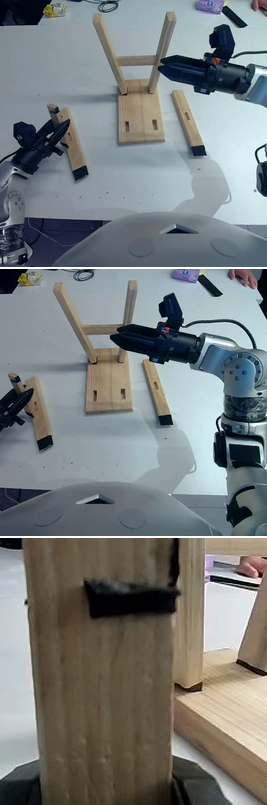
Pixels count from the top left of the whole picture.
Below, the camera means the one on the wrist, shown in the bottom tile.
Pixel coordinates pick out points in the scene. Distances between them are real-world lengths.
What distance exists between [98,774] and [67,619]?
0.108 feet

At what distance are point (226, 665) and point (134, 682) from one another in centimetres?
28.0

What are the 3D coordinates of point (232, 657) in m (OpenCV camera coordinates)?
(0.099, -0.012, 0.355)

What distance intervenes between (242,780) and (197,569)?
0.143m

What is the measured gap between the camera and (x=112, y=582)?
0.068m

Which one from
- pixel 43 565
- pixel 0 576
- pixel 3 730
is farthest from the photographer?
pixel 0 576

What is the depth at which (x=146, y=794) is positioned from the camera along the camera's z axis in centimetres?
6.9

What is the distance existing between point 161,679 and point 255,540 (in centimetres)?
25.2

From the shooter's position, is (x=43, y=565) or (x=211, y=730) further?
(x=211, y=730)

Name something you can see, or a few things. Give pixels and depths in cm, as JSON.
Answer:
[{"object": "short wooden bar", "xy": [105, 740], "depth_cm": 6.9}]

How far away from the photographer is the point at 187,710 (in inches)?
9.86

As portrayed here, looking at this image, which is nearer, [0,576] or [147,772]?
[147,772]

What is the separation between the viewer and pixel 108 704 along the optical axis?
69mm

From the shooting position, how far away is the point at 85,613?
0.068 metres

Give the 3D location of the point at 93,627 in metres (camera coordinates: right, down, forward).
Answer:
(-0.008, -0.009, 0.068)

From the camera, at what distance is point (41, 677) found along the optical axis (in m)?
0.067

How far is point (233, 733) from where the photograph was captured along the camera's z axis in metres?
0.223

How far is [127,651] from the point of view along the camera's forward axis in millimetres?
69
